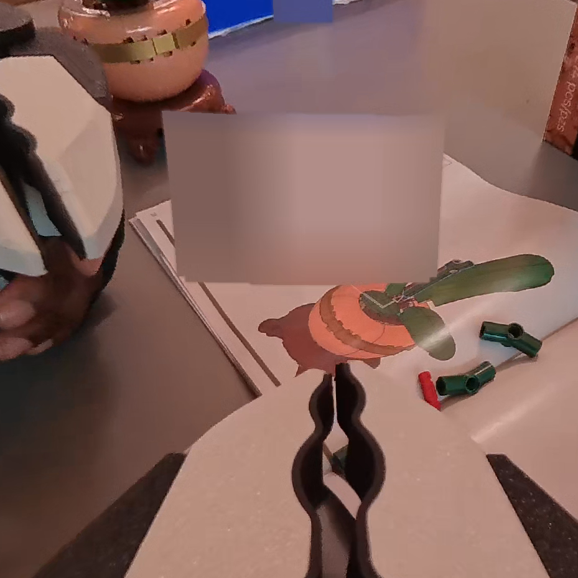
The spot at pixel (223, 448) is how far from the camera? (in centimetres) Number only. 9.3
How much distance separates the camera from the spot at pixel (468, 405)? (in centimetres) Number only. 18.1
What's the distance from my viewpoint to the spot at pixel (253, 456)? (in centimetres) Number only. 9.0
